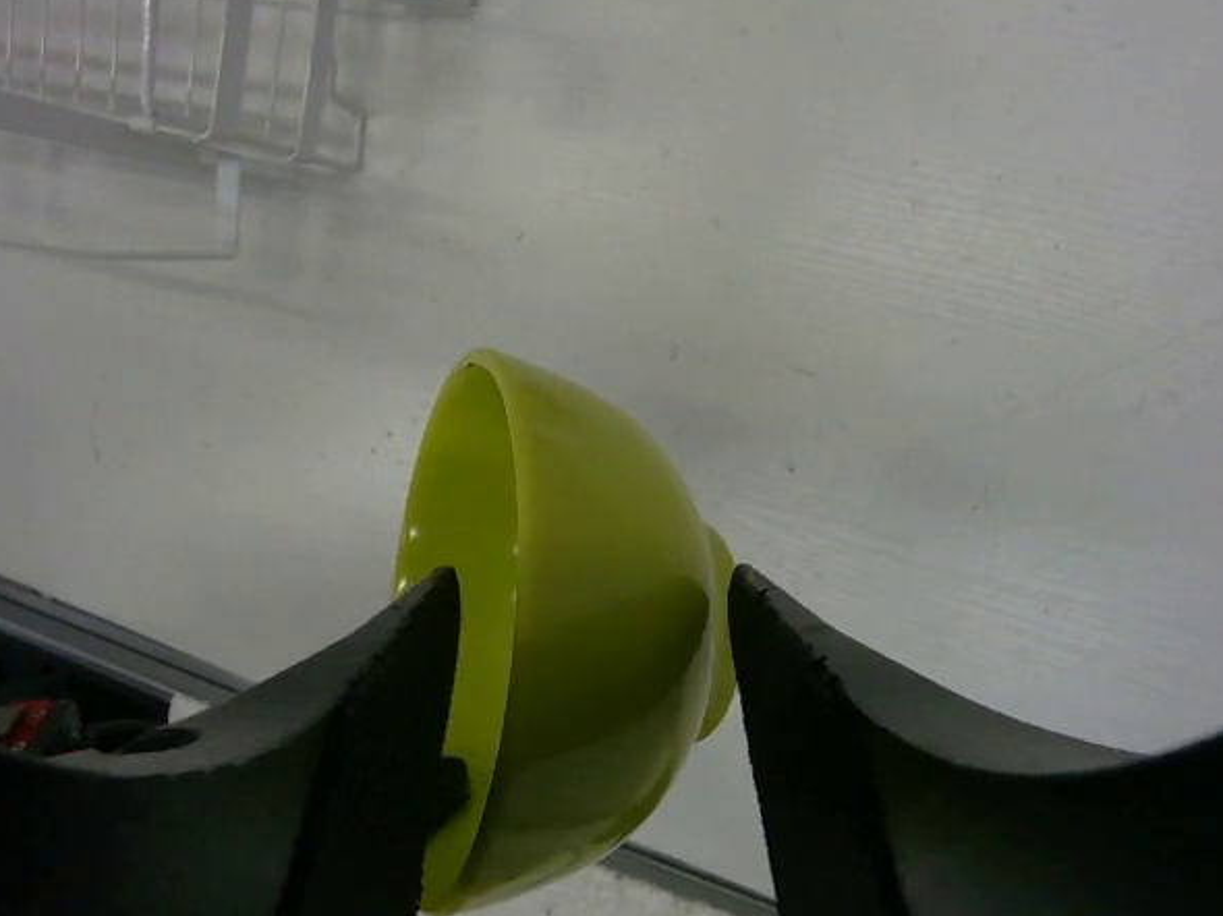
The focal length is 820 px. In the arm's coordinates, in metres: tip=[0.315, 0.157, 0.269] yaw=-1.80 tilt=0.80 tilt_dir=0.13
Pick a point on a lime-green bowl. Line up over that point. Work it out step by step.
Lime-green bowl: at (593, 575)
Going straight down, the gripper lands at: (595, 562)
Error right in the picture: about 0.007 m
Error up in the picture: about 0.004 m
Picture right, in the arm's axes = (cos(yaw), sin(yaw)) = (cos(-1.80), sin(-1.80)) = (-0.227, -0.974)
Picture up, in the arm's axes = (-sin(yaw), cos(yaw)) = (0.974, -0.227)
Move = error right * picture right + error up * picture up = 0.007 * (-0.227, -0.974) + 0.004 * (0.974, -0.227) = (0.002, -0.008) m
New position = tip + move = (0.315, 0.157) + (0.002, -0.008) = (0.317, 0.149) m
Length of the move = sqrt(0.002^2 + (-0.008)^2) = 0.008 m
Lined up to begin with (within 0.02 m)? 0.008 < 0.02, so yes
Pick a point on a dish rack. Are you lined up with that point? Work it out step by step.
Dish rack: at (239, 56)
Going straight down, the gripper lands at: (595, 562)
Error right in the picture: about -0.226 m
Error up in the picture: about 0.164 m
Picture right, in the arm's axes = (cos(yaw), sin(yaw)) = (cos(-1.80), sin(-1.80)) = (-0.227, -0.974)
Picture up, in the arm's axes = (-sin(yaw), cos(yaw)) = (0.974, -0.227)
Move = error right * picture right + error up * picture up = -0.226 * (-0.227, -0.974) + 0.164 * (0.974, -0.227) = (0.211, 0.183) m
New position = tip + move = (0.315, 0.157) + (0.211, 0.183) = (0.526, 0.340) m
Length of the move = sqrt(0.211^2 + 0.183^2) = 0.279 m
Lined up (within 0.02 m)? 0.279 >= 0.02, so no
